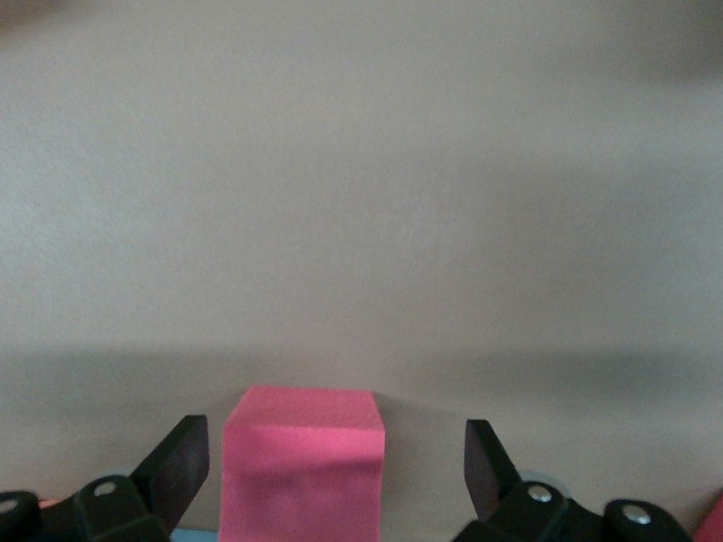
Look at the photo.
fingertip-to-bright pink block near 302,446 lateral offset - 12 mm left
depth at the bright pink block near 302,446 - 155 mm
